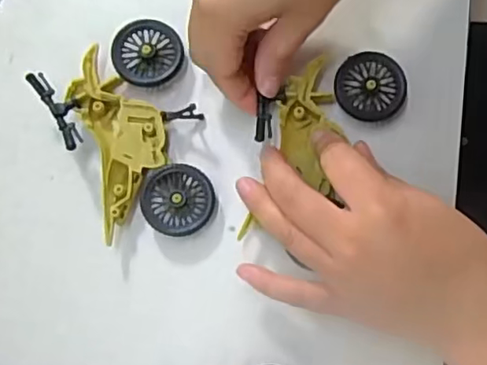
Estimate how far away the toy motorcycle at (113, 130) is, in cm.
31.1
